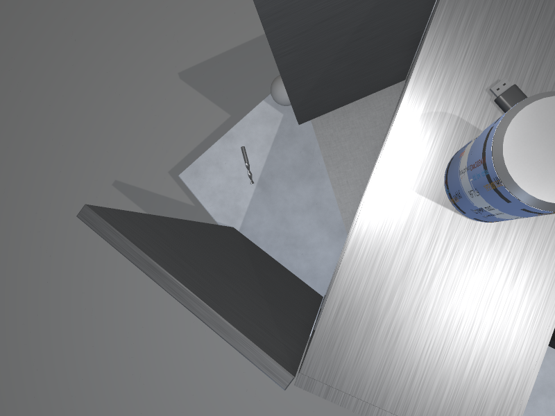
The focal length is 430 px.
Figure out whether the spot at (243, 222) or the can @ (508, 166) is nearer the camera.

the can @ (508, 166)

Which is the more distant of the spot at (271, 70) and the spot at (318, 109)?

the spot at (271, 70)

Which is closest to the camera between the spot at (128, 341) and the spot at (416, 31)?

the spot at (416, 31)

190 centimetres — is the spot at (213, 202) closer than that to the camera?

yep

